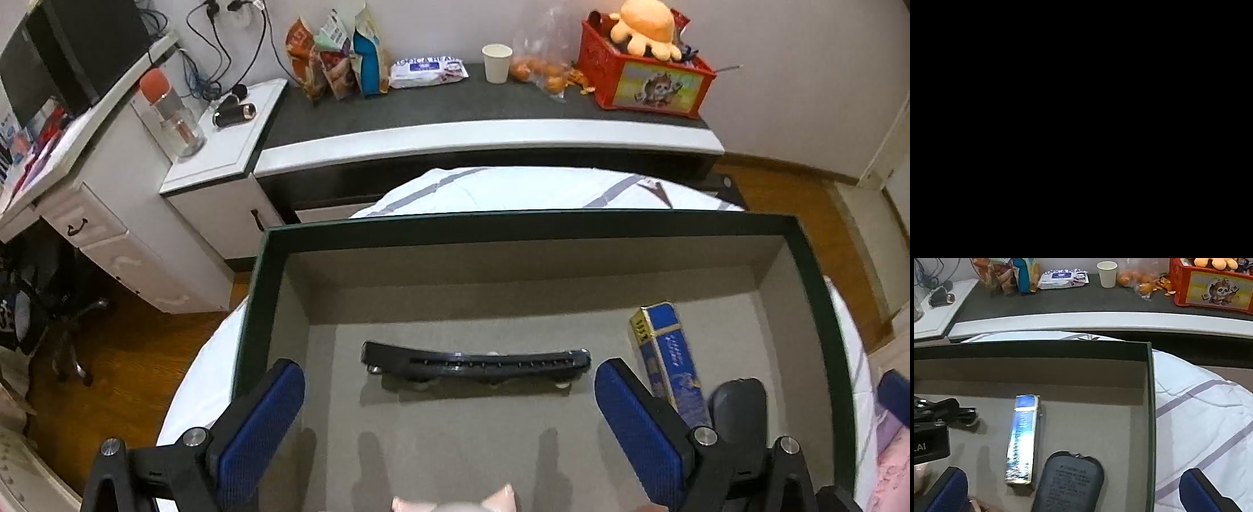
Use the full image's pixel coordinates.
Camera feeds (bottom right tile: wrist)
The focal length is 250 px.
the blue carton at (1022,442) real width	2 cm.
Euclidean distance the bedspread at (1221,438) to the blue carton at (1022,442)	16 cm.
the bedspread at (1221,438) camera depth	18 cm.
